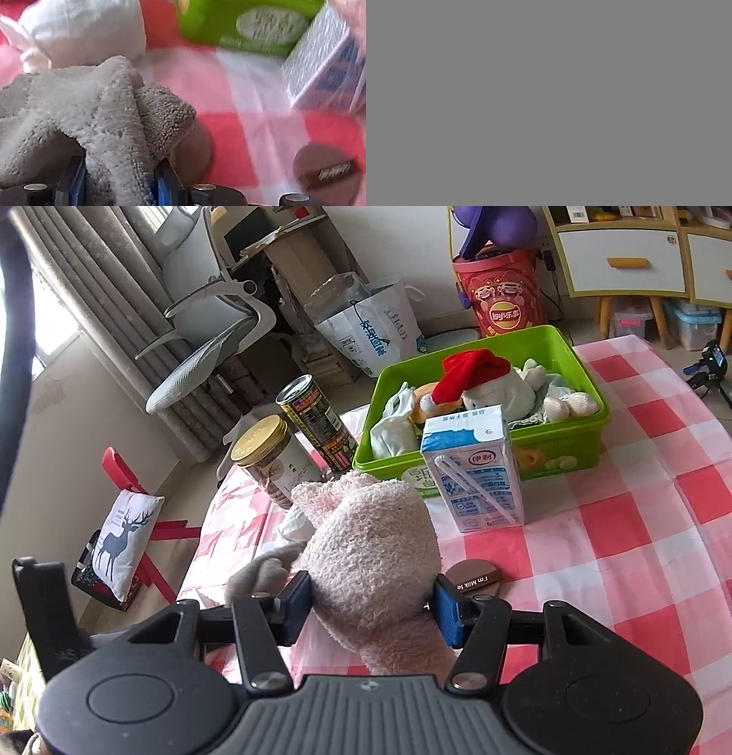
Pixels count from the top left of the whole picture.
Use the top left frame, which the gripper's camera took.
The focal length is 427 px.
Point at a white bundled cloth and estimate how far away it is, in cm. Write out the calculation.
Pixel: (84, 28)
Edges: (2, 31), (142, 16)
Apparent size = √((142 − 2)² + (31 − 16)²) = 141 px
True size ≈ 9.1 cm
Depth = focal length × true size / apparent size = 427 × 9.1 / 141 = 27.6 cm
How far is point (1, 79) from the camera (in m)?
0.264
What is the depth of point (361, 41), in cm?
15.2
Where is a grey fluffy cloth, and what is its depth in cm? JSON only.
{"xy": [90, 119], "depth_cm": 13.4}
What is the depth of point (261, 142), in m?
0.268
